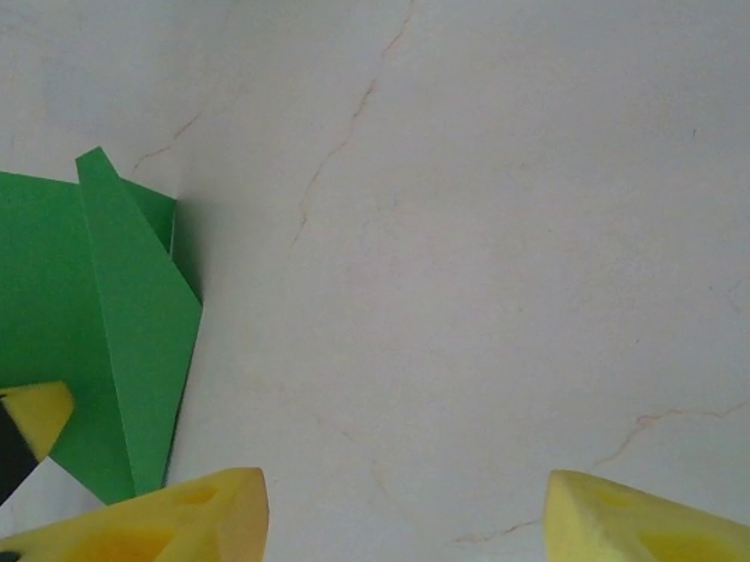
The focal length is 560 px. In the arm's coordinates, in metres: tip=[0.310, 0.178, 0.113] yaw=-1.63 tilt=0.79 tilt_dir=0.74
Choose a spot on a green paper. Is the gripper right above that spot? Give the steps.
Green paper: pixel (72, 294)
Spot straight below the gripper: (592, 419)
Error right in the picture: about -0.246 m
Error up in the picture: about 0.045 m
Picture right, in the arm's axes = (cos(yaw), sin(yaw)) = (cos(-1.63), sin(-1.63)) = (-0.059, -0.998)
Picture up, in the arm's axes = (-sin(yaw), cos(yaw)) = (0.998, -0.059)
Move = error right * picture right + error up * picture up = -0.246 * (-0.059, -0.998) + 0.045 * (0.998, -0.059) = (0.059, 0.243) m
Goal = tip + move = (0.310, 0.178) + (0.059, 0.243) = (0.369, 0.421) m
Distance to move = sqrt(0.059^2 + 0.243^2) = 0.250 m
Lined up (within 0.02 m)? 0.250 >= 0.02, so no
